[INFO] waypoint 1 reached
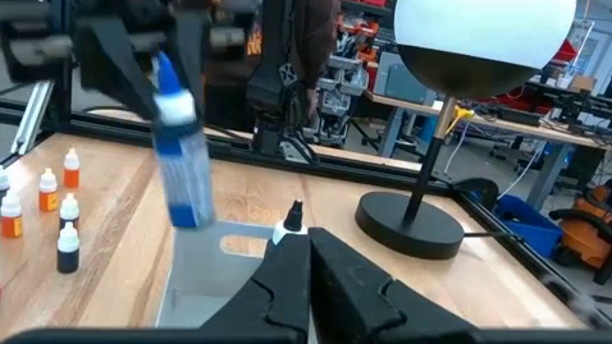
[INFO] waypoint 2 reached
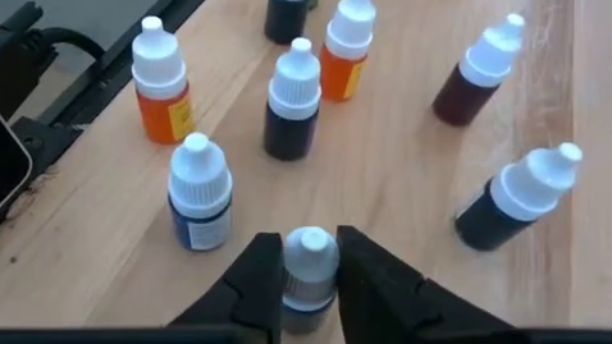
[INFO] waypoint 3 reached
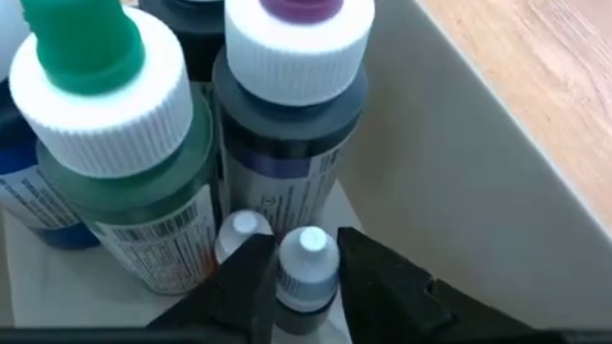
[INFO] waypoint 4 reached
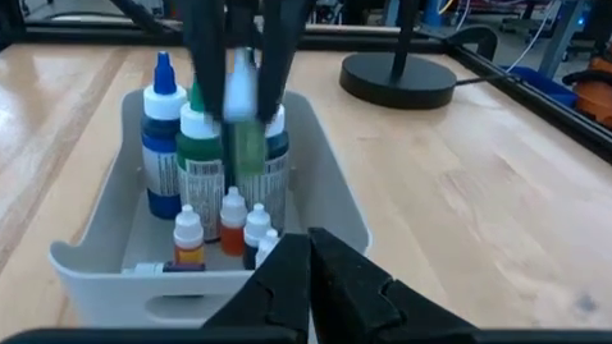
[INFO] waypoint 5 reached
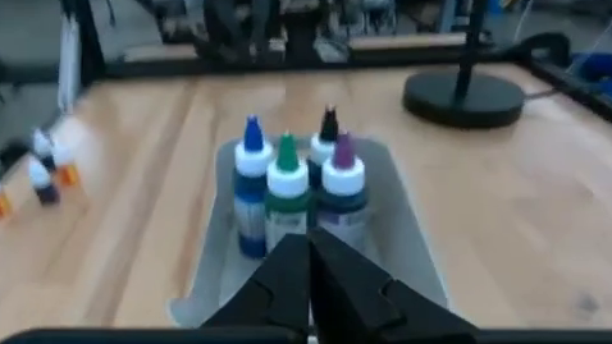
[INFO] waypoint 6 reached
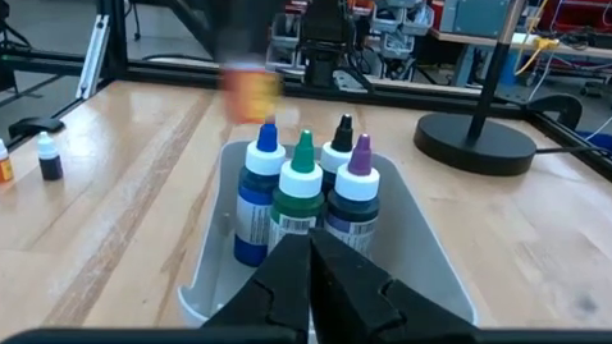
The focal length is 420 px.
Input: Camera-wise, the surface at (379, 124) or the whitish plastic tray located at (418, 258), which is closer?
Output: whitish plastic tray located at (418, 258)
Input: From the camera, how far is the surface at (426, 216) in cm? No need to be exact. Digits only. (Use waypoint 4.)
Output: 34
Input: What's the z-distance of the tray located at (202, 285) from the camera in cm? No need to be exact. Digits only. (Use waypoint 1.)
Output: 37
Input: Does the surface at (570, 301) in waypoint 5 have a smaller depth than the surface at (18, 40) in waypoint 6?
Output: Yes
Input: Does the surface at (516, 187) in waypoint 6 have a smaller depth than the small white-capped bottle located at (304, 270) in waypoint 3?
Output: No
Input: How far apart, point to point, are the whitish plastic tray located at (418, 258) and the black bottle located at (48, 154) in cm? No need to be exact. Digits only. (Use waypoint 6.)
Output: 35
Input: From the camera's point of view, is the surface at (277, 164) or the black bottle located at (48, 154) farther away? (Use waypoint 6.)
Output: black bottle located at (48, 154)
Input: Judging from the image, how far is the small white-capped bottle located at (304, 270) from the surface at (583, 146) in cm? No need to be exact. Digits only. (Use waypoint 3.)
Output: 17
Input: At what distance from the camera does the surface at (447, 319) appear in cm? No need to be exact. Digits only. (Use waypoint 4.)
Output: 6
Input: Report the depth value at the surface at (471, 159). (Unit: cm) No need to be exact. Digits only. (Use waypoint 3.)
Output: 10
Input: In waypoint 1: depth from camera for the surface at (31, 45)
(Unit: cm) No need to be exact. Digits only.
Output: 25
